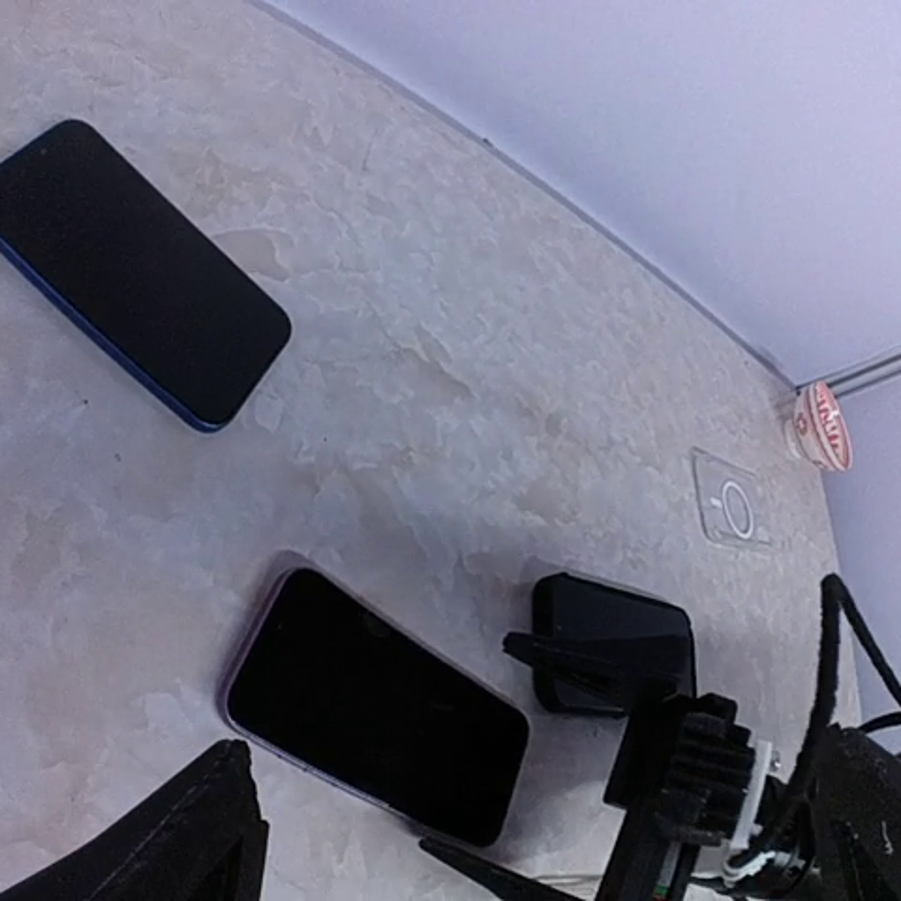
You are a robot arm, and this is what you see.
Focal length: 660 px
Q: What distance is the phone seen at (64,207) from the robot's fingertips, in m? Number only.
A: 0.261
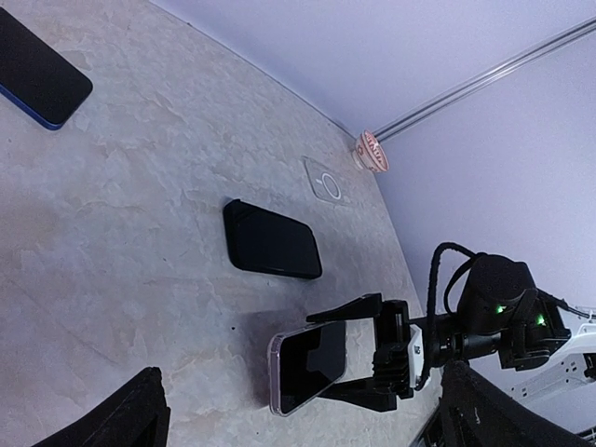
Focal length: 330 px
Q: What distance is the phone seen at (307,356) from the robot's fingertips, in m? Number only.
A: 0.209
